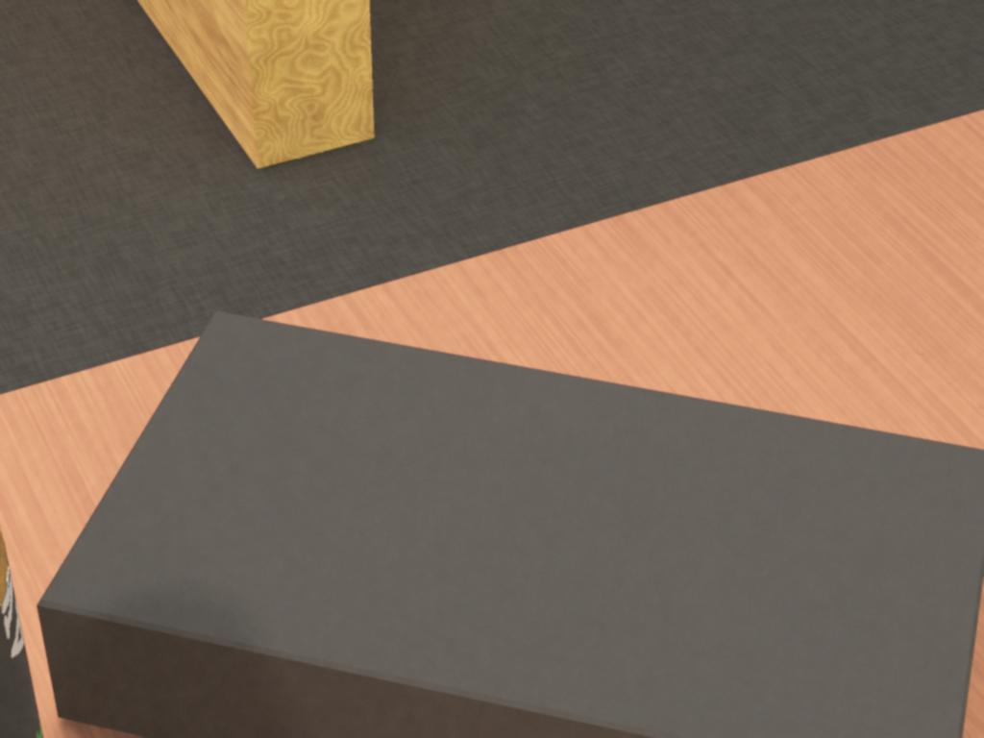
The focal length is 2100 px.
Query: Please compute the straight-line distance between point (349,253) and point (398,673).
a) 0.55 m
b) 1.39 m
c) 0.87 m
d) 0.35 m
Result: b
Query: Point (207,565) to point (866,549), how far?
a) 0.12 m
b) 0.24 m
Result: a
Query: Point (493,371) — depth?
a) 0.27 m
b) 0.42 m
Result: b
